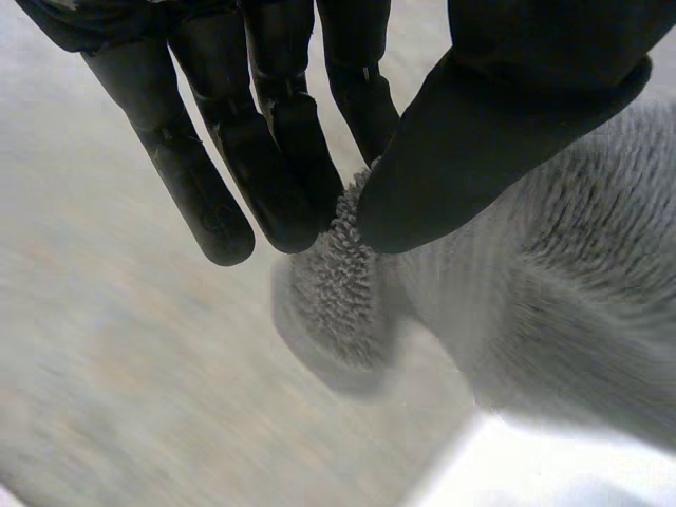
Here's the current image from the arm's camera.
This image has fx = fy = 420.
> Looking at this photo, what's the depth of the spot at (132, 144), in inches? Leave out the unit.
20.9
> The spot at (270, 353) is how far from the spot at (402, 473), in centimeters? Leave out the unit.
24.8
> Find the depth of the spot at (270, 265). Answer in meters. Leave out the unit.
0.552
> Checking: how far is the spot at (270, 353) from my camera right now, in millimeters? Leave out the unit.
547
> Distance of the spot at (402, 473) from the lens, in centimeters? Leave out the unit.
56.8
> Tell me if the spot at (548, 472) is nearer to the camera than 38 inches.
yes
